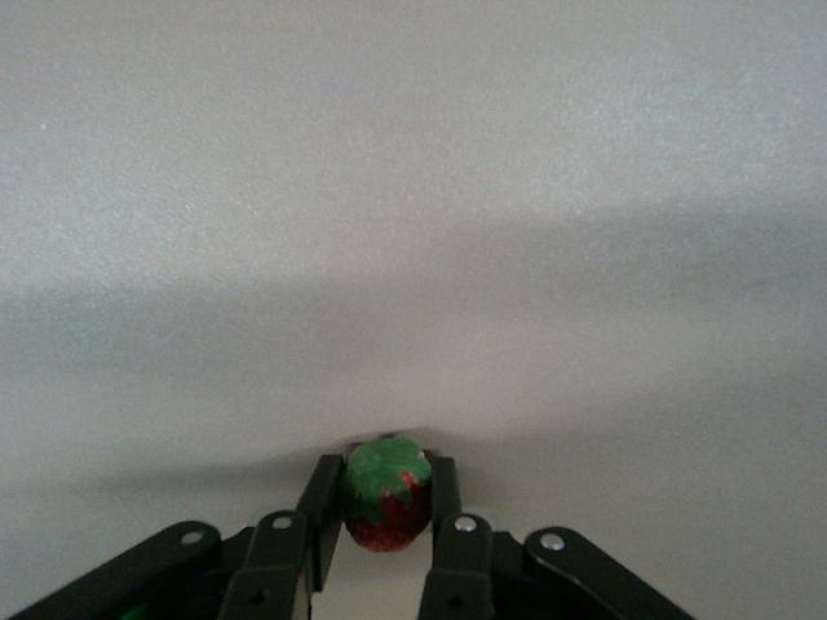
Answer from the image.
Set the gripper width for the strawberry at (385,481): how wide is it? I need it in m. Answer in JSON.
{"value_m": 0.026}
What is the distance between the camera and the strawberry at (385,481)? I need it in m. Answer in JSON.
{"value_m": 0.141}
